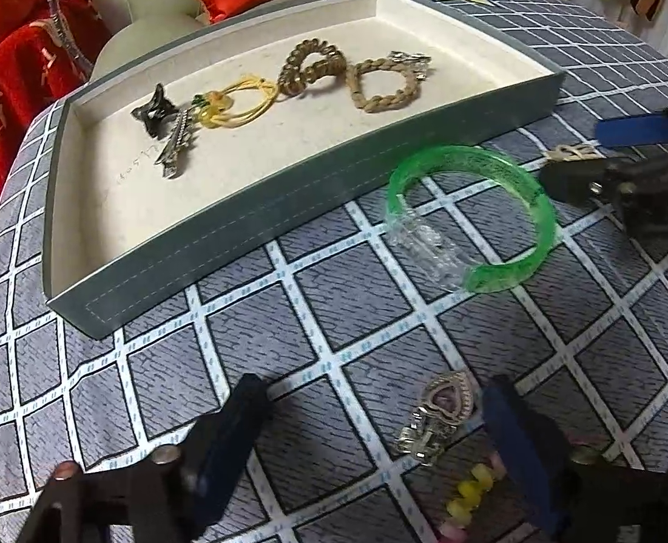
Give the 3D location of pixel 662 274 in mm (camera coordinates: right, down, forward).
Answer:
(160, 0, 131)

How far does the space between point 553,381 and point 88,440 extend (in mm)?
183

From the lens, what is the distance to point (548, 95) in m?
0.180

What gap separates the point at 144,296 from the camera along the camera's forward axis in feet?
0.460

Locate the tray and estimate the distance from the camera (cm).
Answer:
[249, 225], 14.5 cm

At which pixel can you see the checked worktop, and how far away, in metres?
(310, 304), 0.142 metres

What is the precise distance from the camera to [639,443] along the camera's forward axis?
0.311 feet

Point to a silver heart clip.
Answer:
(440,416)

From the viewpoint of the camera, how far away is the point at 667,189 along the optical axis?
89 mm

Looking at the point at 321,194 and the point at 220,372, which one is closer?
the point at 220,372

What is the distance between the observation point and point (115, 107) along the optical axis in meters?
0.245

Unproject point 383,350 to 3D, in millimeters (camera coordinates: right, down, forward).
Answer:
(17, 28, 129)

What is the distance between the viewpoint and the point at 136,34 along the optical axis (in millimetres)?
532

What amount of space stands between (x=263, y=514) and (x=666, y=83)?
19.70 inches

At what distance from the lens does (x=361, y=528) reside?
97 mm

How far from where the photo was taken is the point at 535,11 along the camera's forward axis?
0.333m

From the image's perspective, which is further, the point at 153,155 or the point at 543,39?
the point at 543,39

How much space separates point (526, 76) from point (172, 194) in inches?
8.98

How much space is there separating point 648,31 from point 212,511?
8.316 ft

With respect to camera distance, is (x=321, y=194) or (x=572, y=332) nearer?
(x=572, y=332)

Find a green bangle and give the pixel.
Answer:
(528,195)
